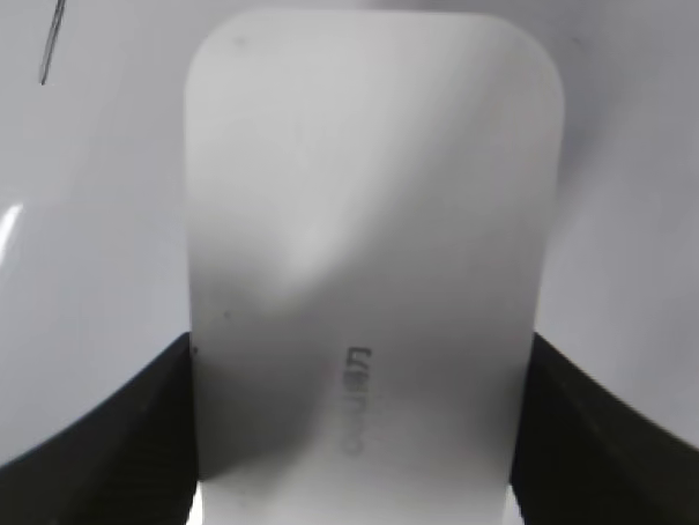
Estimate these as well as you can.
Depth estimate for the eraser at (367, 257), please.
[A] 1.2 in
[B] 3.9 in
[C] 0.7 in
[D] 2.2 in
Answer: [B]
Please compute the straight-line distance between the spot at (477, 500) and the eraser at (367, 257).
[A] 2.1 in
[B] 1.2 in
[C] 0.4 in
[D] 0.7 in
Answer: [A]
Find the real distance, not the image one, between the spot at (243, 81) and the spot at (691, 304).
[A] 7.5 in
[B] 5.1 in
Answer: [A]
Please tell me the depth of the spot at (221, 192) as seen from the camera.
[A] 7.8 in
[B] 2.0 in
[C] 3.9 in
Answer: [C]
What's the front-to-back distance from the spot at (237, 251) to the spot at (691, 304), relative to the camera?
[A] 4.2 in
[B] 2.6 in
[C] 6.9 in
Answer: [A]
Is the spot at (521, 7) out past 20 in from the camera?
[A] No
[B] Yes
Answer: [A]
